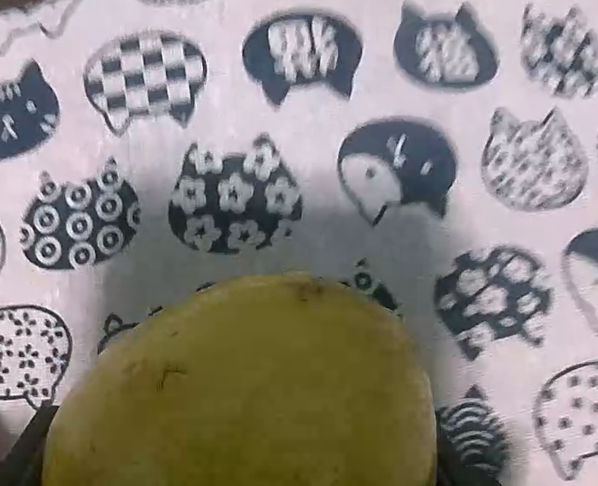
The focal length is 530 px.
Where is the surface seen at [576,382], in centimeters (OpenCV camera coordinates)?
(9.2, 4.3, 15.2)

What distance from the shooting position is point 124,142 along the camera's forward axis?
16.5 cm

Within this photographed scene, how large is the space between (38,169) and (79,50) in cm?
4.5

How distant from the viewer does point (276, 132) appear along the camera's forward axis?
16.8 cm

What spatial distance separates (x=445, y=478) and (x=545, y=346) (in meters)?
0.09

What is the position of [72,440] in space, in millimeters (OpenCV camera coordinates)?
(-38, 33, 79)

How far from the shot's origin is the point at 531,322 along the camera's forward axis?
15.9 centimetres

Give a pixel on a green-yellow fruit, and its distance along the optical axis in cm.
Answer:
(239, 467), 7.2 cm

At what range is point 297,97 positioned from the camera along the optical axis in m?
0.17

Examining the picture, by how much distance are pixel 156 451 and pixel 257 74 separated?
0.13m

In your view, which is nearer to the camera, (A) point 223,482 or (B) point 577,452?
(A) point 223,482

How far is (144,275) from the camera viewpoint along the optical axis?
0.16 metres

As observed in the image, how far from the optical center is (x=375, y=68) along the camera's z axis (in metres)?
0.17

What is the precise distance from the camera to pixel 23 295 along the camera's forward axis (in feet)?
0.50

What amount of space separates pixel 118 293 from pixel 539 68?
16.9cm

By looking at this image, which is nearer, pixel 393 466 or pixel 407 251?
pixel 393 466

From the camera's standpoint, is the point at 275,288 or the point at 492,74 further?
the point at 492,74

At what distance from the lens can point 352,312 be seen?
0.09 meters
